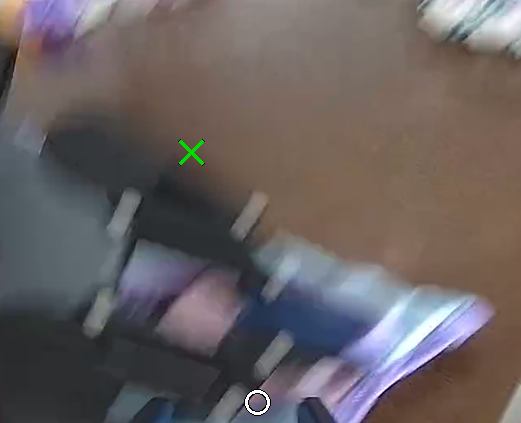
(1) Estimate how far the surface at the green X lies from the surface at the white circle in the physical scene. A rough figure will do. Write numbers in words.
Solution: eleven inches
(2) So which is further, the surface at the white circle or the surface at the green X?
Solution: the surface at the green X
